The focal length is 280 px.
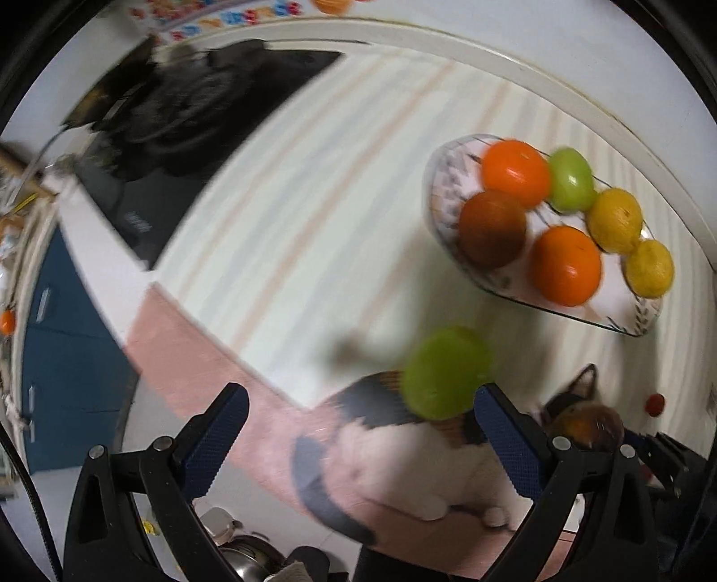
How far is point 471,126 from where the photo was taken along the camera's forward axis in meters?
0.24

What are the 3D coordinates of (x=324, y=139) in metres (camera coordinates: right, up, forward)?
(-0.038, 0.172, 0.250)

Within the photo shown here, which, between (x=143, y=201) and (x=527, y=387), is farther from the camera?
(x=143, y=201)

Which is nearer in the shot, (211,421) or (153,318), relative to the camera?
(211,421)

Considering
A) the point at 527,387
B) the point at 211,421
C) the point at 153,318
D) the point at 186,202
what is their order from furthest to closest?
the point at 186,202, the point at 153,318, the point at 527,387, the point at 211,421

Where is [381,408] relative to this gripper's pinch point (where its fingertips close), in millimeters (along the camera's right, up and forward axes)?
(16, -42, 62)

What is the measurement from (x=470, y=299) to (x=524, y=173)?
110 millimetres

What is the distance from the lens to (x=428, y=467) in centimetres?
17.9

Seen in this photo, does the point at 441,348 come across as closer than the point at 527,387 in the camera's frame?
Yes

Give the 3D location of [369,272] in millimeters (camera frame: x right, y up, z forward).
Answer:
(8, 25, 215)

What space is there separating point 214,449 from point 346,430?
13.2cm

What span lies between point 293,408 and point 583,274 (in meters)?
0.23

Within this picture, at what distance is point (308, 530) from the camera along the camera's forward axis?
2.721ft

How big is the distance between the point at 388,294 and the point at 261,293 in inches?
4.14

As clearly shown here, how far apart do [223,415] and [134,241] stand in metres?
0.31

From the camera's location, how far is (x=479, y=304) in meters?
0.20

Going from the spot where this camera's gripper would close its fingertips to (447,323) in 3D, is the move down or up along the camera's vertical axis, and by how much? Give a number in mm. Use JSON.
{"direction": "up", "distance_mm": 20}

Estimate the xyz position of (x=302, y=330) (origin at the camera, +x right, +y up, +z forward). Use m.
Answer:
(-0.045, -0.021, 0.211)

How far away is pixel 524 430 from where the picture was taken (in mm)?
71

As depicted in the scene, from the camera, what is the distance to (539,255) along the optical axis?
0.16 meters

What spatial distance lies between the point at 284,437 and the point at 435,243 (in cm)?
19.8

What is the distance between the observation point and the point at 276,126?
26.3cm

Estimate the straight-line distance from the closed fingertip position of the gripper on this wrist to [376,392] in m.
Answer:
0.07

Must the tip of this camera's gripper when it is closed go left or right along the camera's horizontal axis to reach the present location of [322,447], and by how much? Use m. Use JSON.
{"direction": "left", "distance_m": 0.029}

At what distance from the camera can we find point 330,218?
22.8cm

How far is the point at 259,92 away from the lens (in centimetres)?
28.1

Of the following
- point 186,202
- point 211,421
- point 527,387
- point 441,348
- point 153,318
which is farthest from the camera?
point 186,202
